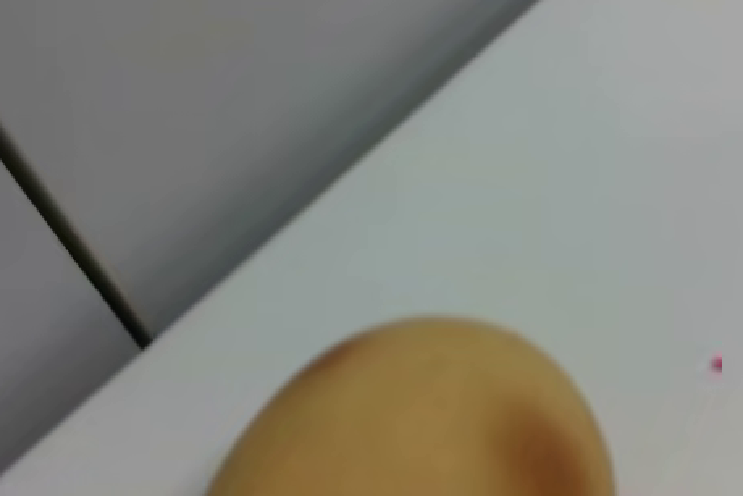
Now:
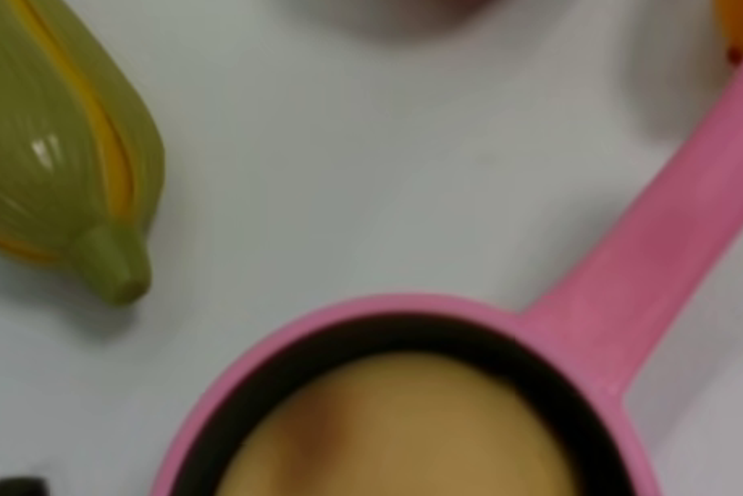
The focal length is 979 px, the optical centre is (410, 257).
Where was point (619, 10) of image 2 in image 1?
out of view
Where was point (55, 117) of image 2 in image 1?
out of view
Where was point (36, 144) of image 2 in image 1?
out of view
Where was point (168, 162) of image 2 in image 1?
out of view
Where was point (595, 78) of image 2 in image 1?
out of view
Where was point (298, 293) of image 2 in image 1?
out of view
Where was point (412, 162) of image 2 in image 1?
out of view
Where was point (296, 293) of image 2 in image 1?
out of view
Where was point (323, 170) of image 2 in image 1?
out of view
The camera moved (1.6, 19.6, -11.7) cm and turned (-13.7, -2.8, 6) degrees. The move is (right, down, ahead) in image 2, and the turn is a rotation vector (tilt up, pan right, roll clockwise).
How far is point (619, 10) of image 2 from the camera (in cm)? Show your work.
Match in image 1: out of view, so can't triangulate
Estimated depth ≈ 25.3 cm
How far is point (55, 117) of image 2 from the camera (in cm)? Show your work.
Match in image 1: out of view, so can't triangulate
Estimated depth ≈ 21.8 cm
